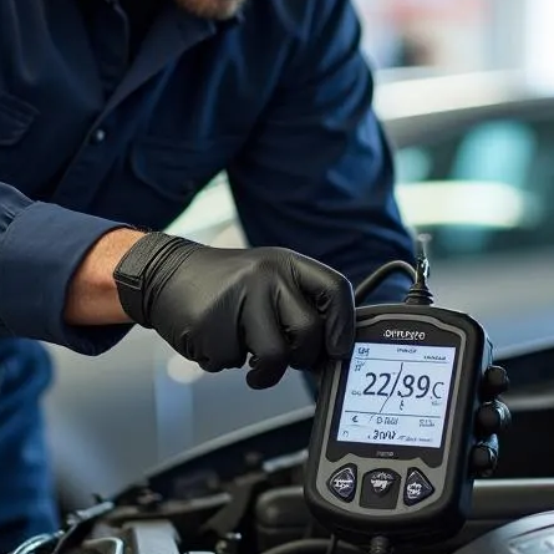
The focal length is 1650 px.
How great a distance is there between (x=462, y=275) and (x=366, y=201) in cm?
189

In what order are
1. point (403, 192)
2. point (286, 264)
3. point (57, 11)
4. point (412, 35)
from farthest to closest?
point (412, 35) > point (403, 192) > point (57, 11) > point (286, 264)

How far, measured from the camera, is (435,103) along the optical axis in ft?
13.1

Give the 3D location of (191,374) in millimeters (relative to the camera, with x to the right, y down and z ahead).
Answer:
(-179, 202, 3448)

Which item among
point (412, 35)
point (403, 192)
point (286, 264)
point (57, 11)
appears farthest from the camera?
point (412, 35)

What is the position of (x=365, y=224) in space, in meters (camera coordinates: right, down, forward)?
(0.11, -0.06, 2.00)

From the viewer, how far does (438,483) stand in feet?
4.34

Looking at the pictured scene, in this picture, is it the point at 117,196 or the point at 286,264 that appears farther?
the point at 117,196

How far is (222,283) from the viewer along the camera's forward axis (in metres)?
1.28

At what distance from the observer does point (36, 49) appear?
1.77 meters

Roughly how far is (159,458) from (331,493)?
83.7 inches

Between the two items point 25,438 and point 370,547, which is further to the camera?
point 25,438

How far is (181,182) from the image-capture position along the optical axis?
1.97m

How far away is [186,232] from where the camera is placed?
371cm

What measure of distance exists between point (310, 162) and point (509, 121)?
6.76 feet

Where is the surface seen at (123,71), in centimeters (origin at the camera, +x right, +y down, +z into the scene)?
(-17, -23, 184)

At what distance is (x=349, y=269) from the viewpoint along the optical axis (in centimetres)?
200

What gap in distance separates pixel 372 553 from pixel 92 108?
69 centimetres

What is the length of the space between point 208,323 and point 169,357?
7.20ft

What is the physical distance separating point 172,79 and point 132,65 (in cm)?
10

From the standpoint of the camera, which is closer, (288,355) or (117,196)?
(288,355)

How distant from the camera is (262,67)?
6.44 ft

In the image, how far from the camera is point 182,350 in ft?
4.27
